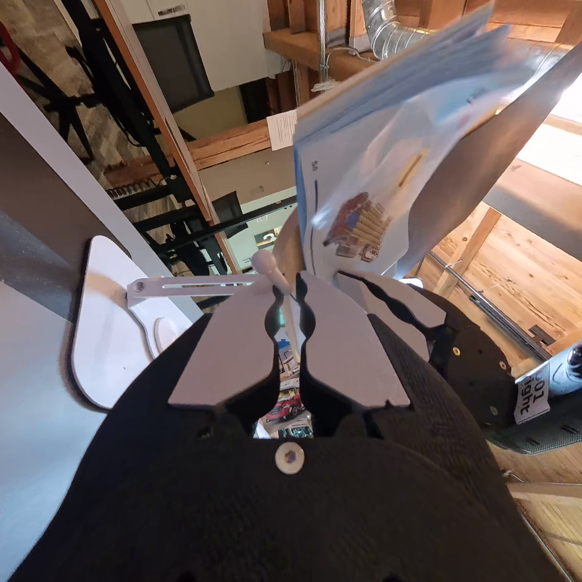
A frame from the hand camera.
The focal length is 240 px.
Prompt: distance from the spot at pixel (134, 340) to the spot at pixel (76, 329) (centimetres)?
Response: 6.3 centimeters.

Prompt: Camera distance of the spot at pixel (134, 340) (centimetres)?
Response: 22.3 centimeters.

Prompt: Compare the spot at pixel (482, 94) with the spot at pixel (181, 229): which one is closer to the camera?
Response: The spot at pixel (482, 94).

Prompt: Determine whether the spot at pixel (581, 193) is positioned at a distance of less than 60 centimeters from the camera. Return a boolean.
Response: False

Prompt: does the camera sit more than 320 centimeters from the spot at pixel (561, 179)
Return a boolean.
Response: False

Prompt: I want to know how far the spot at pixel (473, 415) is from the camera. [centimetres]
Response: 16.1 centimeters.

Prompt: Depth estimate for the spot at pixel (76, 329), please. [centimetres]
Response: 16.3 centimeters.

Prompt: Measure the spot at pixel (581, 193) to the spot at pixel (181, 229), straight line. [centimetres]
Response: 267.4 centimeters.

